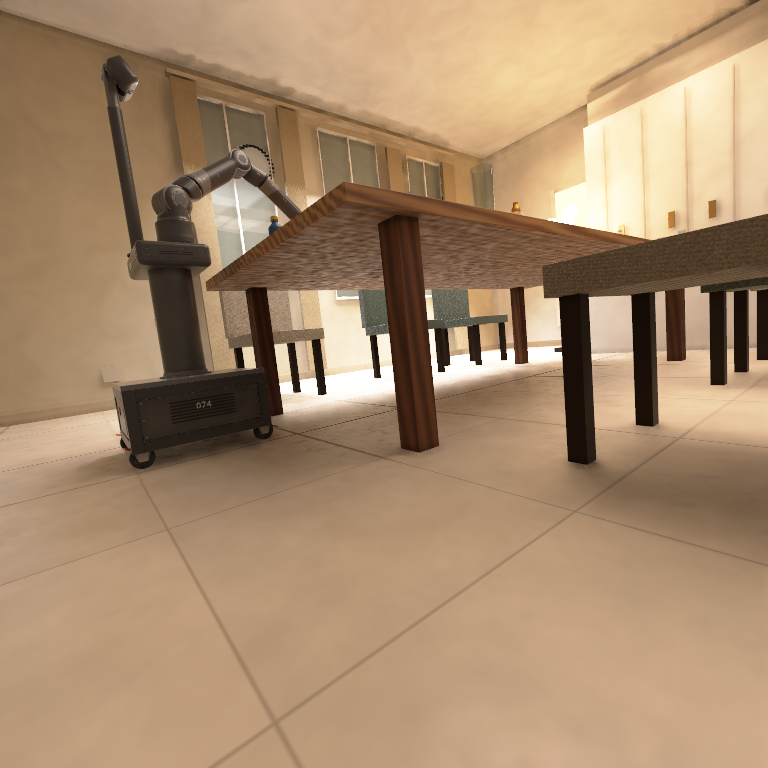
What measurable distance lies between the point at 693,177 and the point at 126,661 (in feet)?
18.607

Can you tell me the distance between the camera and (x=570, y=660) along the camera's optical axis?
0.420 m

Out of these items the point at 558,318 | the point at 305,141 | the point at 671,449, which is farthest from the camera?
the point at 558,318

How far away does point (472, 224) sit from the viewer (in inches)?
52.93

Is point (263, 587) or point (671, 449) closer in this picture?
point (263, 587)

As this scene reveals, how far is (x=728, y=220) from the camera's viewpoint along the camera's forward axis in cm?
395.2

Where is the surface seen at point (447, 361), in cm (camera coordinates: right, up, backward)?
(71.4, 25.3, -441.0)

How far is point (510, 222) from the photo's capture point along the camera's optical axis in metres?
1.429

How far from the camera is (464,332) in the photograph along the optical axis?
6.107 metres

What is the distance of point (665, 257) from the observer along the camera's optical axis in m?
0.764

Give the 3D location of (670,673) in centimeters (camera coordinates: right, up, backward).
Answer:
(28.6, -28.9, -39.2)

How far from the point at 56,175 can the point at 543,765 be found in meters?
4.555

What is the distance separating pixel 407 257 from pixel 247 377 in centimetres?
81.6

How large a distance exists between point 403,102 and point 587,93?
2367 mm

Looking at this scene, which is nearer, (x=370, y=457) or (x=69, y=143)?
(x=370, y=457)

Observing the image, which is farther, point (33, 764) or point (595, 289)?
point (595, 289)

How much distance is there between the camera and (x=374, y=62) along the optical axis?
13.173 ft

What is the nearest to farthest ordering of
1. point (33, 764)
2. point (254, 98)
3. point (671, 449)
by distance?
point (33, 764) < point (671, 449) < point (254, 98)

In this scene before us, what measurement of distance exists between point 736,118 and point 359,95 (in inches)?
151.18

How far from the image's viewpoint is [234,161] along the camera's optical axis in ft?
5.848

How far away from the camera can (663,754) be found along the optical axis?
1.055ft

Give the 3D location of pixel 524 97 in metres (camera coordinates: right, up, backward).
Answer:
(1.758, 3.586, -4.911)

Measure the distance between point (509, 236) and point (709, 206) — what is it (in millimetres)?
3935
